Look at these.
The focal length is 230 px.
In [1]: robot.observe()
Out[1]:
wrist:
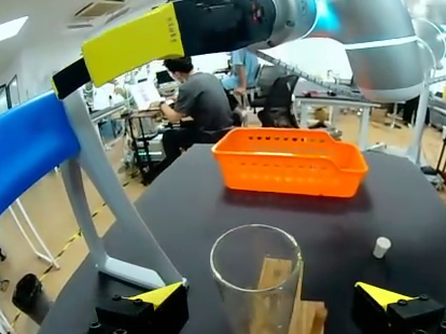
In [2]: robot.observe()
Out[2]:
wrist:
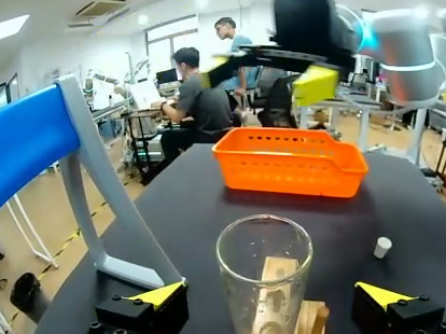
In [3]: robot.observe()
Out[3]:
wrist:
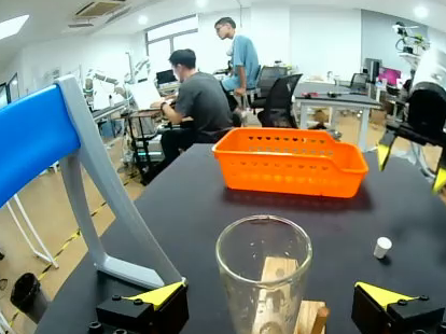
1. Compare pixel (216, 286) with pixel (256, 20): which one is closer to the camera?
pixel (216, 286)
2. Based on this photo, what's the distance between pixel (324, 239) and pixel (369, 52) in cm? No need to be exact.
542 cm
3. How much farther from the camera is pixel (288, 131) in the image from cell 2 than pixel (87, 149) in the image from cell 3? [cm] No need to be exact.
32 cm
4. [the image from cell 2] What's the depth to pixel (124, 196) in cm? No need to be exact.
22 cm
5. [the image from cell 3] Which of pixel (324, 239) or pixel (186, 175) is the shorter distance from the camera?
pixel (324, 239)
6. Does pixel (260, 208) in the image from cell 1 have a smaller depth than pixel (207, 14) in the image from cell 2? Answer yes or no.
yes
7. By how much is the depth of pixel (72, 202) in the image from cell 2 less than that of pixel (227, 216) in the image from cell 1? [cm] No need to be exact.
16 cm
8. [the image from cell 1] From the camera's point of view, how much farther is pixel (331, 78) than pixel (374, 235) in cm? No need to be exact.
281 cm
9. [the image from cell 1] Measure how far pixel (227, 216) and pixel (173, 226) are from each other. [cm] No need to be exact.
10 cm
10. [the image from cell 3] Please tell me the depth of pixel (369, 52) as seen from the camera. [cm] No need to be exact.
390 cm
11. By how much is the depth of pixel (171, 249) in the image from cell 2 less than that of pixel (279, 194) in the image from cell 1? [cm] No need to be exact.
10 cm
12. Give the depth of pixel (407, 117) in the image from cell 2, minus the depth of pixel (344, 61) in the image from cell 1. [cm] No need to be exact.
-97 cm
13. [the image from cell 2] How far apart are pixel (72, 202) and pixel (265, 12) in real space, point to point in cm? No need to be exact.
541 cm
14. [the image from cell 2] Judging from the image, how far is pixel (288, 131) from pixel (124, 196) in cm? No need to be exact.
40 cm
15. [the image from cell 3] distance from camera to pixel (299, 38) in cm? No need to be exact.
429 cm
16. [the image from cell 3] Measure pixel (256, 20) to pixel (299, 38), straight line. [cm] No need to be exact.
102 cm
